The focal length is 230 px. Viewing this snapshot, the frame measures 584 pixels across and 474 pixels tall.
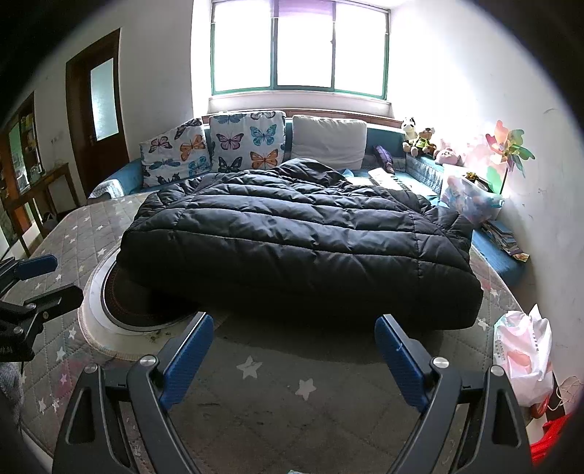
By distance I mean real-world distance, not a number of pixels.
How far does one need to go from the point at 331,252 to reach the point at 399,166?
1877 mm

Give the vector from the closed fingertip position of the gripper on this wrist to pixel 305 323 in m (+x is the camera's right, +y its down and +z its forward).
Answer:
(0.011, 0.032, 0.080)

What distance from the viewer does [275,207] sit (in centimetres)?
24.2

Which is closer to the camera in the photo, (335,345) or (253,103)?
(335,345)

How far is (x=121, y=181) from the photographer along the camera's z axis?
109.0 cm

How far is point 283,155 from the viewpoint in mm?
1467

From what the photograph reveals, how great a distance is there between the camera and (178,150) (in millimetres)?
1378

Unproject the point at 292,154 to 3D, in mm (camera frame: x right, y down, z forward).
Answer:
(1, -693, 1489)

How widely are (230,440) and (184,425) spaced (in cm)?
4.2

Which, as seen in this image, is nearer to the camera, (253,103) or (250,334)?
(250,334)

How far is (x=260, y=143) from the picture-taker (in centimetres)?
140.5

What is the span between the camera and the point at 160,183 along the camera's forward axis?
4.661ft

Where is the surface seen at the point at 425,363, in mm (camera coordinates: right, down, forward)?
(51, 43, 68)

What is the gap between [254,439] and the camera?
0.129 metres

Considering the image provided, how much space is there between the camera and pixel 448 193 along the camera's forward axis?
3.612 feet

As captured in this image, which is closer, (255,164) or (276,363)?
(276,363)

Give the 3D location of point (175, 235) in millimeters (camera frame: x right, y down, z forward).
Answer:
(-119, -17, 208)

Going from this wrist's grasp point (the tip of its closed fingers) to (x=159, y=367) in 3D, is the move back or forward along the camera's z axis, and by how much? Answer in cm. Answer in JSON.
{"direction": "back", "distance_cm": 6.4}

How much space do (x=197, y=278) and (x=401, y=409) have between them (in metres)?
0.229

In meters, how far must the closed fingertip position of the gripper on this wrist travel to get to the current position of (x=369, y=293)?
0.083

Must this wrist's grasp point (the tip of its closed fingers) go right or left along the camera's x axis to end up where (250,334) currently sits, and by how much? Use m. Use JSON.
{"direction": "left", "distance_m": 0.044}

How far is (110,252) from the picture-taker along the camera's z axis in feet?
1.030

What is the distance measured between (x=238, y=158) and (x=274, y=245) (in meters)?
1.439

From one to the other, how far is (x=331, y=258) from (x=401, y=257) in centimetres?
6.5

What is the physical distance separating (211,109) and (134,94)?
0.831m
